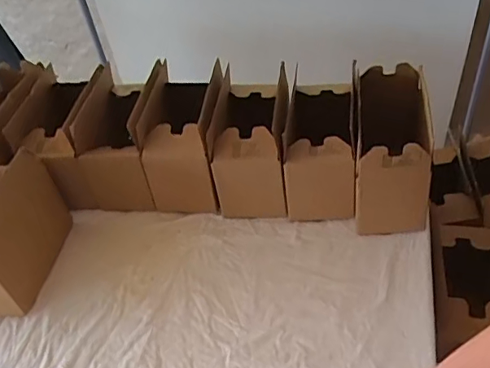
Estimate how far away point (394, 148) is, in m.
0.770
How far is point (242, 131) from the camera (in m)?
0.822
